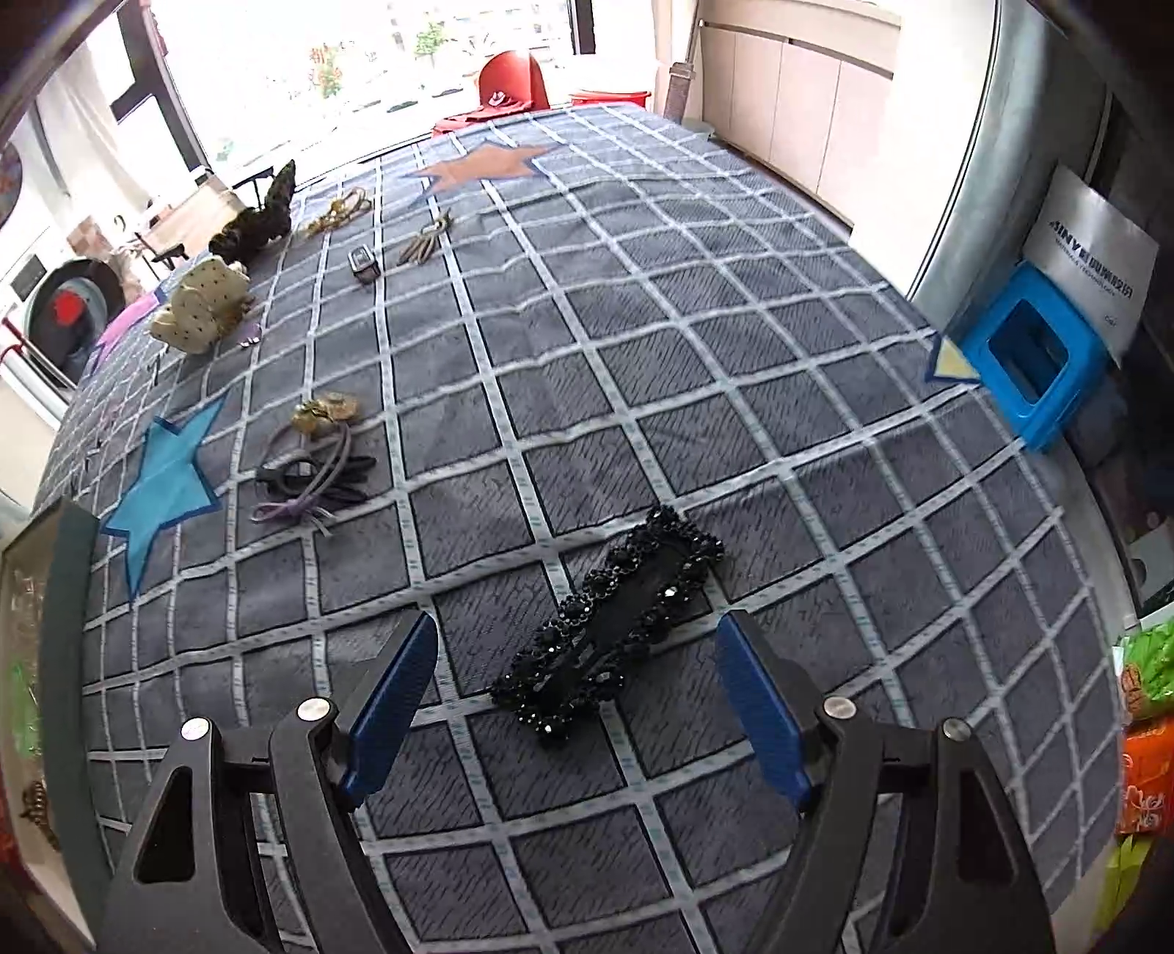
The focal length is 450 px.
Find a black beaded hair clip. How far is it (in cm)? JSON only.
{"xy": [580, 654], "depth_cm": 12.0}
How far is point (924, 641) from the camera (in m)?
0.113
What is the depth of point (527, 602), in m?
0.134
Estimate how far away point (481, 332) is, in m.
0.188
